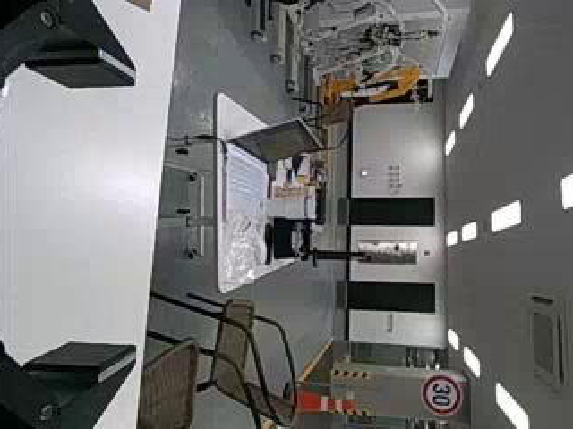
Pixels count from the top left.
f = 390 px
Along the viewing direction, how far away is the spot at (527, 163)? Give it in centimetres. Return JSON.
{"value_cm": 418.0}
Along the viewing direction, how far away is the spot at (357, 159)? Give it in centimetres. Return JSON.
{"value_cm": 1051.8}
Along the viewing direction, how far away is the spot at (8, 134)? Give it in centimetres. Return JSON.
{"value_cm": 41.6}
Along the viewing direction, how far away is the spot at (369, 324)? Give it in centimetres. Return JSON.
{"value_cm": 990.2}
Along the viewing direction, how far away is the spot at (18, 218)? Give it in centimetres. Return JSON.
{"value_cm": 42.9}
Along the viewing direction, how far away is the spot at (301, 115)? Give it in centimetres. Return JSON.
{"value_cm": 512.8}
